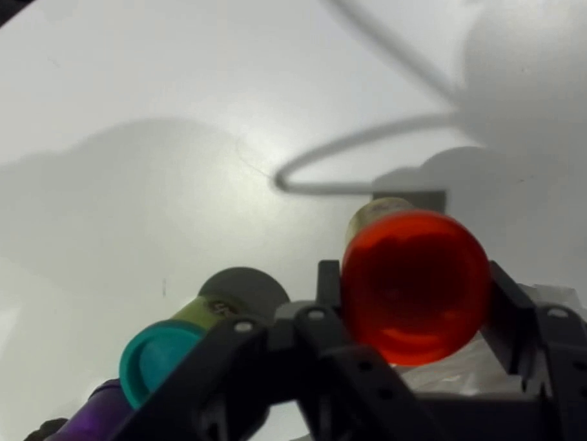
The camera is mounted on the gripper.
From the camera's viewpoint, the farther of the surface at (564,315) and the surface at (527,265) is the surface at (527,265).
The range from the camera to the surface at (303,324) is 121mm.
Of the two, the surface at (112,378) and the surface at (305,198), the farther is the surface at (112,378).
